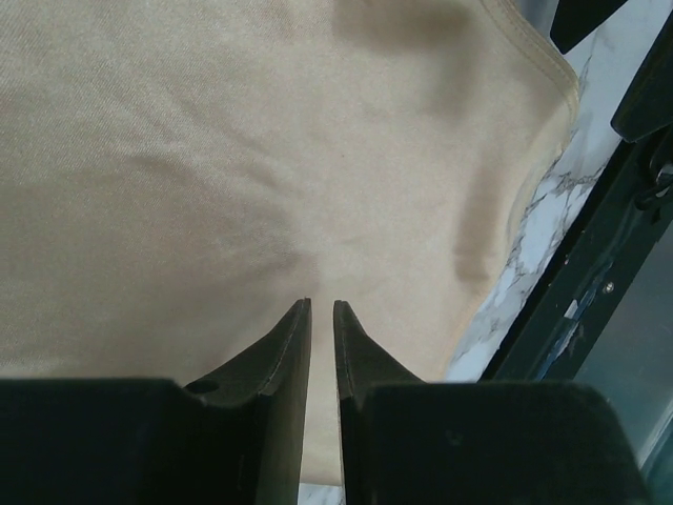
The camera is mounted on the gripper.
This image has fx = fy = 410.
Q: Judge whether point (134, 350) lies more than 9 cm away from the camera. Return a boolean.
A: True
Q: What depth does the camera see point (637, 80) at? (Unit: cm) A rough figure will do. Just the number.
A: 14
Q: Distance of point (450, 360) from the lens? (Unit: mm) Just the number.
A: 263
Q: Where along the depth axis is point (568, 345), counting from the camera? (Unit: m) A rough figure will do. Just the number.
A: 0.35
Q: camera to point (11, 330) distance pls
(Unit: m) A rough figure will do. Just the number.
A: 0.12
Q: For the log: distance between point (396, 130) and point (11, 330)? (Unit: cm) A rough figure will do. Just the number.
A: 16
